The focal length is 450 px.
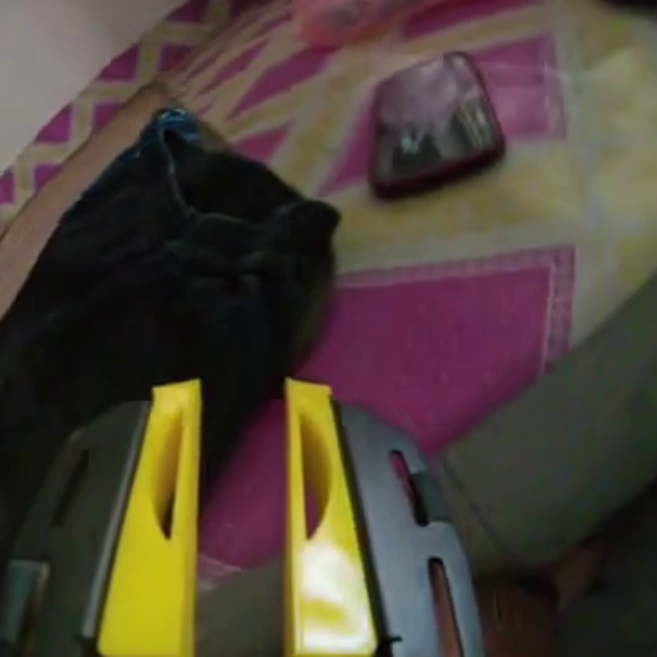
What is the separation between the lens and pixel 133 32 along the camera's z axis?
2017mm

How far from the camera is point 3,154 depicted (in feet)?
6.818

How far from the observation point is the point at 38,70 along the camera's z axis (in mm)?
1918

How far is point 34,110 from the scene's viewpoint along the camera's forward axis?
2023 millimetres

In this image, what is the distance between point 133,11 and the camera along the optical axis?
1.954 metres

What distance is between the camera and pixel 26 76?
6.244ft

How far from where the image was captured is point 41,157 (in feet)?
7.171

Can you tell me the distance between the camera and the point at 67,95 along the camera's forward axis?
2.062 m

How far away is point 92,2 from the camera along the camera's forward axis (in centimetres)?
183.5

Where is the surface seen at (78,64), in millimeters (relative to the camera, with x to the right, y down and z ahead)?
(-1262, -1480, 1992)
